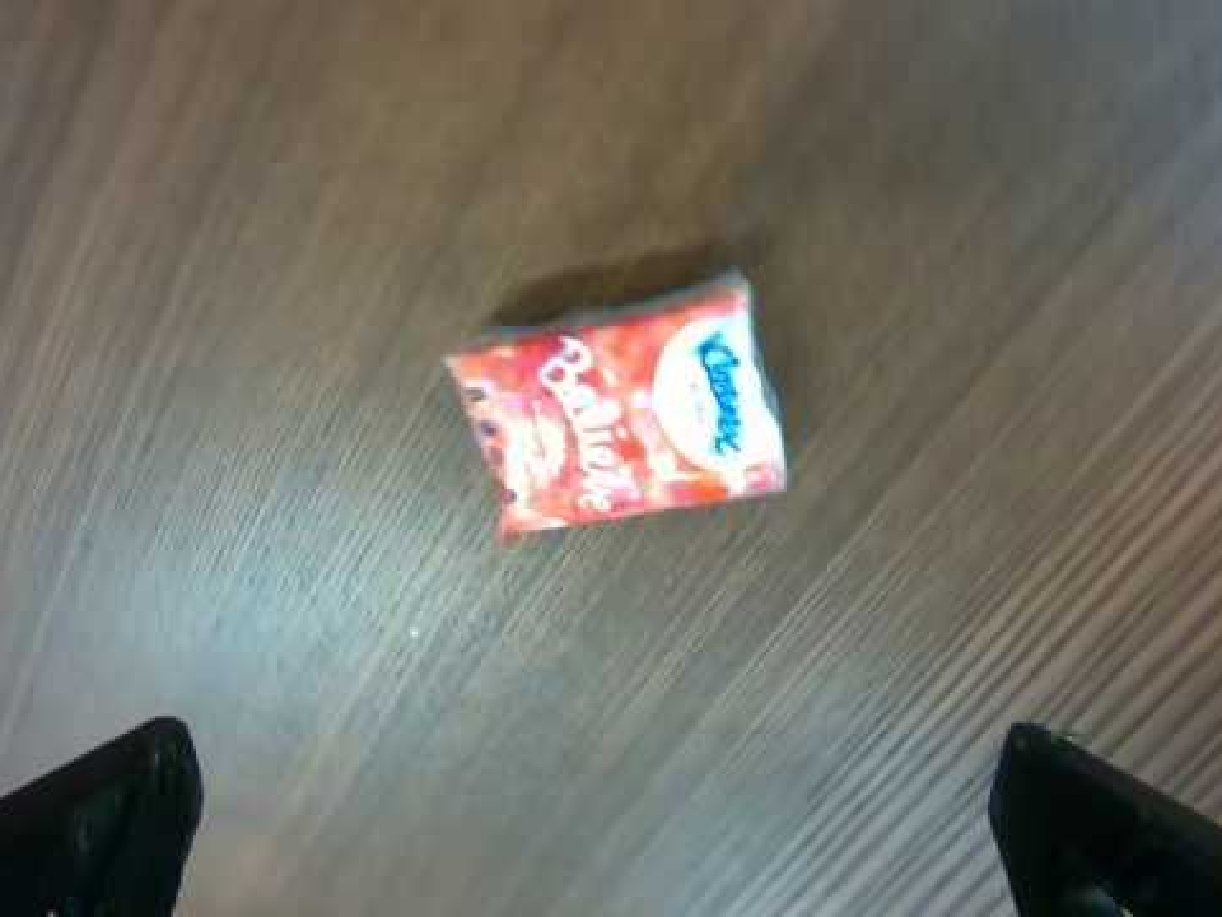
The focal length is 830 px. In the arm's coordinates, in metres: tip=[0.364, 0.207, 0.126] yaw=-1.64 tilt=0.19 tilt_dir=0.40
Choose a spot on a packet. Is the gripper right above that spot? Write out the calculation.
Packet: at (622, 406)
Spot straight below the gripper: (635, 491)
Error right in the picture ≈ -0.002 m
Error up in the picture ≈ 0.021 m
Picture right, in the arm's axes = (cos(yaw), sin(yaw)) = (cos(-1.64), sin(-1.64)) = (-0.069, -0.998)
Picture up, in the arm's axes = (-sin(yaw), cos(yaw)) = (0.998, -0.069)
Move = error right · picture right + error up · picture up = -0.002 · (-0.069, -0.998) + 0.021 · (0.998, -0.069) = (0.021, 0.001) m
New position = tip + move = (0.364, 0.207) + (0.021, 0.001) = (0.385, 0.208) m
Distance to move = √(0.021² + 0.001²) = 0.021 m
Lined up (within 0.02 m)? 0.021 ≥ 0.02, so no
